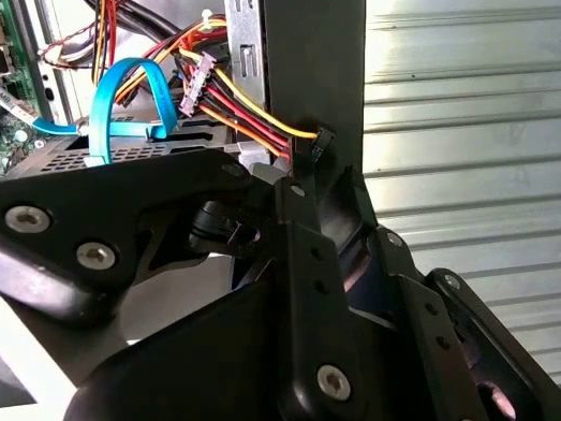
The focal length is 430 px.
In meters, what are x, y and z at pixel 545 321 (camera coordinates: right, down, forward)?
(0.295, 0.124, 0.466)

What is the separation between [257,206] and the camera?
117 mm

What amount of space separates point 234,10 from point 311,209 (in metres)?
0.079

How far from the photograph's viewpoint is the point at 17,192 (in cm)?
7.3

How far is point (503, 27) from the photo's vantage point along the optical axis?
322 millimetres

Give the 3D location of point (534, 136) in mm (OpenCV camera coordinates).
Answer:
(223, -64, 365)

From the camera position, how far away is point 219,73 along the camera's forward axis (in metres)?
0.148

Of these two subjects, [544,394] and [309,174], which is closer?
[544,394]

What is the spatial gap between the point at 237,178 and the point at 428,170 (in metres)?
0.295

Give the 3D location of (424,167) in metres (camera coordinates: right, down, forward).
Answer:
(0.126, -0.038, 0.368)

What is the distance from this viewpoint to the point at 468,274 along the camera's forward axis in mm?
426

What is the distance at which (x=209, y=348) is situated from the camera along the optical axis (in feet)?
0.226

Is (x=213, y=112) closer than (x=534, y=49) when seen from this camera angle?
Yes

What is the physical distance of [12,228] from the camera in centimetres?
6.7

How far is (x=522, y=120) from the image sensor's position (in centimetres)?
35.7

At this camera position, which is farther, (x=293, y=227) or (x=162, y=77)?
(x=162, y=77)

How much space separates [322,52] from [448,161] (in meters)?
0.255

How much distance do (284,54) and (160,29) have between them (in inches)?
4.90

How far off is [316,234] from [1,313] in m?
0.063

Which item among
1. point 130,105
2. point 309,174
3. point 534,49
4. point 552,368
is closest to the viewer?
point 309,174

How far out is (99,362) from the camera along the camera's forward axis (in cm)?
6.6

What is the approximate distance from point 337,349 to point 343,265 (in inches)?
2.47

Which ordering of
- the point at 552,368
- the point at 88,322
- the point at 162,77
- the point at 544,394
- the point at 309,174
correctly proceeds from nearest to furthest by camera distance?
the point at 88,322, the point at 544,394, the point at 309,174, the point at 162,77, the point at 552,368
